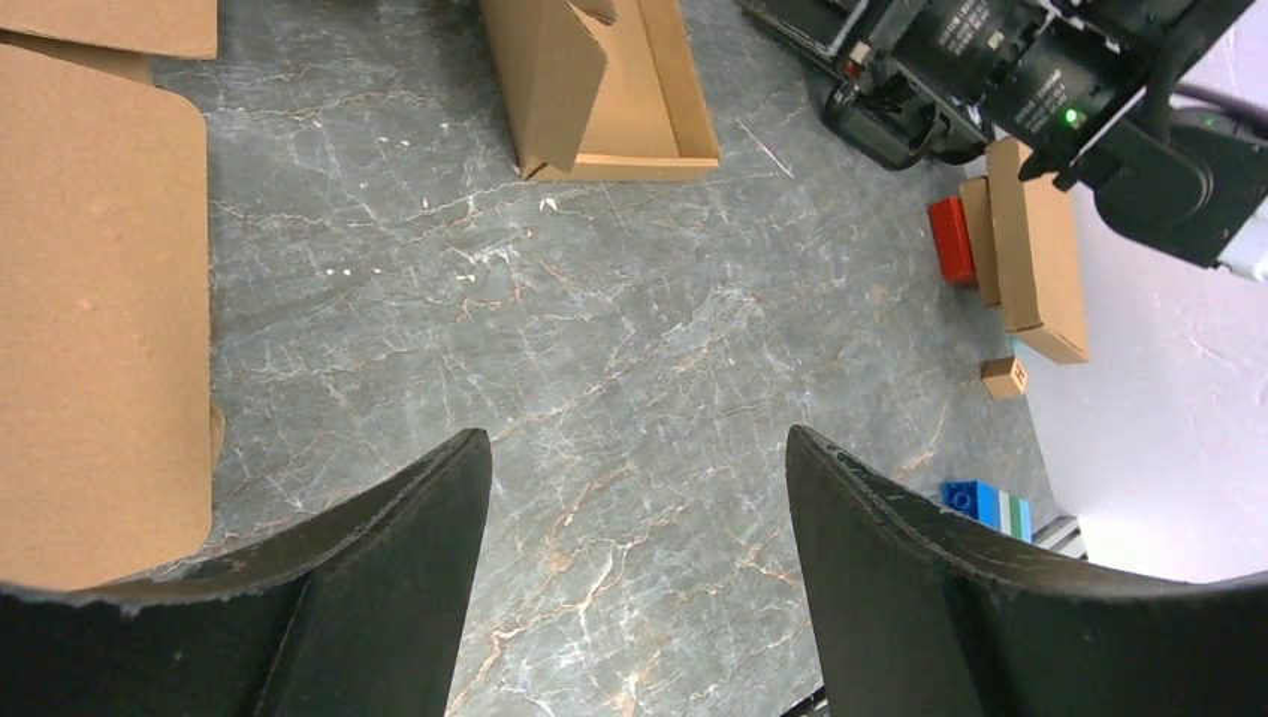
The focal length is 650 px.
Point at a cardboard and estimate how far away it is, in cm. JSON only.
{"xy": [975, 190], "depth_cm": 64.6}
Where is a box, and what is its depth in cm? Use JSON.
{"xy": [592, 56], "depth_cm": 27.7}
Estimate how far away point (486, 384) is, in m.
0.325
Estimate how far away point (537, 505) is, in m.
0.327
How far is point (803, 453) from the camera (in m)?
0.132
